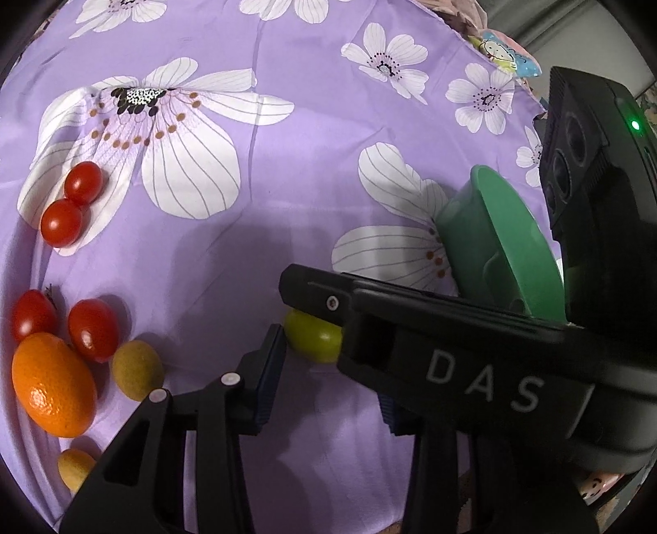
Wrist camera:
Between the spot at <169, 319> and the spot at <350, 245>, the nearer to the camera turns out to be the spot at <169, 319>.
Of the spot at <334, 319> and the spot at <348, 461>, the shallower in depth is the spot at <334, 319>.
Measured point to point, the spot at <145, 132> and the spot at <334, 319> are 16.5 cm apart.
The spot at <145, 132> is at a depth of 11.4 cm.
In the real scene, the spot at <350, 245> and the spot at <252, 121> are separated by 11.2 cm, point to point.
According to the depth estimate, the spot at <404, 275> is 16.0 cm from the camera.
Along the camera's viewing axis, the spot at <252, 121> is 15.1 cm out.
